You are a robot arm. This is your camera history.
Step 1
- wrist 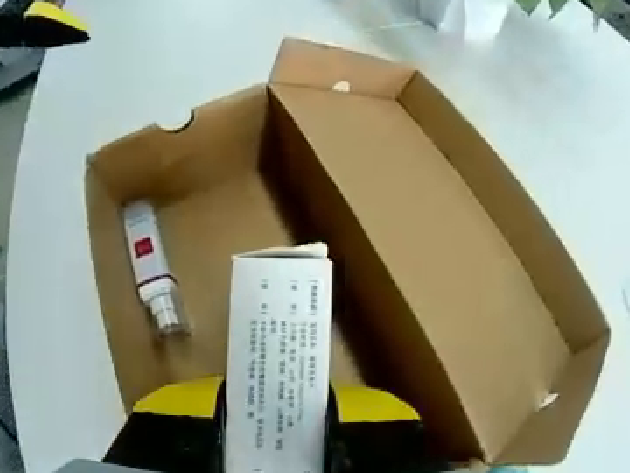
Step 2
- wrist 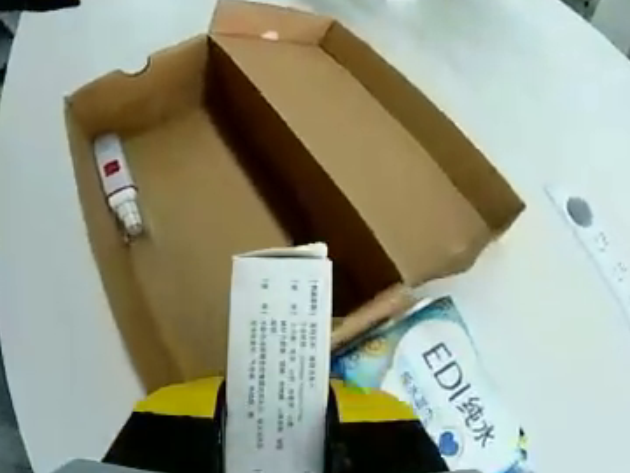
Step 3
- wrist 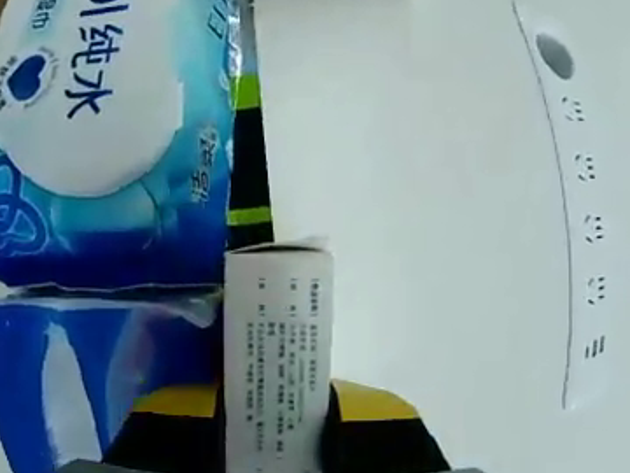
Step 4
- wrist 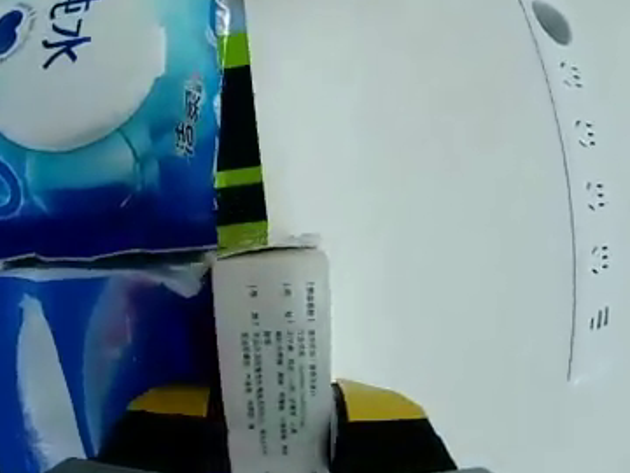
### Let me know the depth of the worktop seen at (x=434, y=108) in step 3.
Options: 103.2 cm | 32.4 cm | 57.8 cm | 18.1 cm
18.1 cm

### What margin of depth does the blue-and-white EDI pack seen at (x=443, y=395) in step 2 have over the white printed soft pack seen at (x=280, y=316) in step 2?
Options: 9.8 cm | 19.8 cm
9.8 cm

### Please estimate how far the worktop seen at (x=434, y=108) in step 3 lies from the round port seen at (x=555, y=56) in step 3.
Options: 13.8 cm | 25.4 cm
13.8 cm

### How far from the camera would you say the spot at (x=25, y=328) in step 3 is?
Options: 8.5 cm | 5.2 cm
8.5 cm

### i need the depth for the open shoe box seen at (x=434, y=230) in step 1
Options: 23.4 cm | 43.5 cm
23.4 cm

